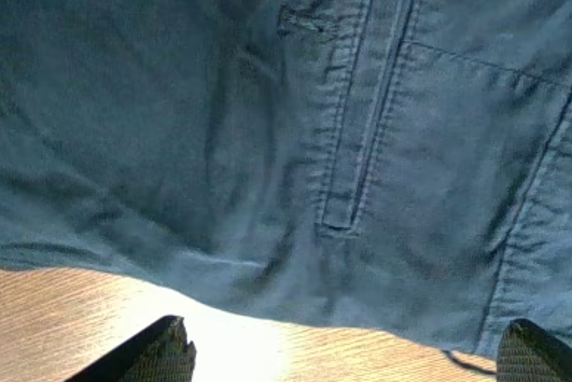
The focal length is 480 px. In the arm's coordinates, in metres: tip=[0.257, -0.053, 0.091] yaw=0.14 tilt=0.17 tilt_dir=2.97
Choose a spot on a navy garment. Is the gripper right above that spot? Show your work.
Navy garment: at (336, 114)
Going straight down, the gripper lands at: (387, 160)
Error right in the picture ≈ -0.021 m
Error up in the picture ≈ 0.018 m
Picture right, in the arm's axes = (cos(yaw), sin(yaw)) = (cos(0.14), sin(0.14)) = (0.990, 0.140)
Picture up, in the arm's axes = (-sin(yaw), cos(yaw)) = (-0.140, 0.990)
Move = error right × picture right + error up × picture up = -0.021 × (0.990, 0.140) + 0.018 × (-0.140, 0.990) = (-0.023, 0.015) m
New position = tip + move = (0.257, -0.053) + (-0.023, 0.015) = (0.234, -0.038) m
Length of the move = √((-0.023)² + 0.015²) = 0.027 m
Lined up (within 0.02 m)? 0.027 ≥ 0.02, so no
